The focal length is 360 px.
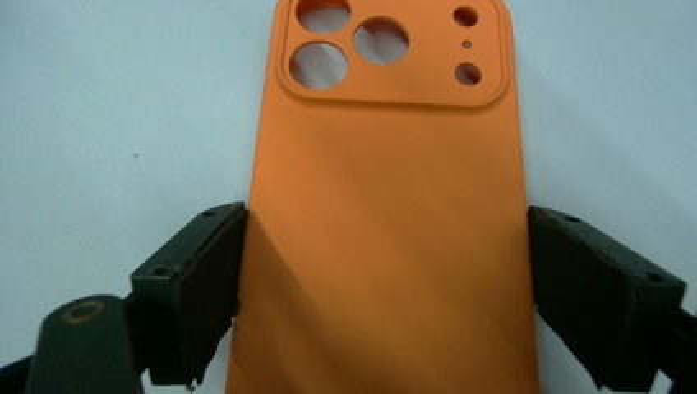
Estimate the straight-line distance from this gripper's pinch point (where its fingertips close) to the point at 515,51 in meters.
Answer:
0.075

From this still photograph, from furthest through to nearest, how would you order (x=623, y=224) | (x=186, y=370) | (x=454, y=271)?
1. (x=623, y=224)
2. (x=454, y=271)
3. (x=186, y=370)

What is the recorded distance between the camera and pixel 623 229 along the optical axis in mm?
105

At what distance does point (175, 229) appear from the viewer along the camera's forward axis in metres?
0.106

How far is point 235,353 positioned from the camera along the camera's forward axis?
7.8 centimetres

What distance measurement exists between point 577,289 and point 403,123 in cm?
5.1

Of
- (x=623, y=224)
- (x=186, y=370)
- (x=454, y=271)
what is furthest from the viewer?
(x=623, y=224)

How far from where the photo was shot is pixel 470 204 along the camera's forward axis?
0.084m

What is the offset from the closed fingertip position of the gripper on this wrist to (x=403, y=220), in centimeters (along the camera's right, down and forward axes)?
(0.4, -0.1, -2.9)

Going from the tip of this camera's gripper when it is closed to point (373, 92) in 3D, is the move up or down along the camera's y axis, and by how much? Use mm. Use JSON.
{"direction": "up", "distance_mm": 33}

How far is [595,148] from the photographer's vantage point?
0.112 meters

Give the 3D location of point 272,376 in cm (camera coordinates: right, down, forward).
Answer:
(-1.7, 3.9, 7.7)

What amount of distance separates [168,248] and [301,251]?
1.10 inches

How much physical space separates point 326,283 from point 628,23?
0.138 m

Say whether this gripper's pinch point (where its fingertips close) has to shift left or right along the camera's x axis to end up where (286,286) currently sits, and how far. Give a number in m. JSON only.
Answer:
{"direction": "left", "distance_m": 0.023}

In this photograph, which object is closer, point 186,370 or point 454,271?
point 186,370

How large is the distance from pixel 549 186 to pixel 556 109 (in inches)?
1.06

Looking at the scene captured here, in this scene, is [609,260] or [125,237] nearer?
[609,260]

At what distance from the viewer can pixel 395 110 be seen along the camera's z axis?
8.9 cm

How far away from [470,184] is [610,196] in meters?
0.055

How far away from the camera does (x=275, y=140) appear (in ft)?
0.289

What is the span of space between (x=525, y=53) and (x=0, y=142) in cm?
17.5

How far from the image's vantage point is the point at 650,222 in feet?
0.345

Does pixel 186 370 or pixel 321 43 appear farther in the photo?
pixel 321 43

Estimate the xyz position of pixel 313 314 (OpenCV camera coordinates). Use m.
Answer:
(-0.008, 0.026, 0.079)

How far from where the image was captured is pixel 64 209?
0.354ft

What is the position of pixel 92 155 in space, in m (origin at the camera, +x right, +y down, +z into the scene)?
(-0.081, -0.013, 0.113)
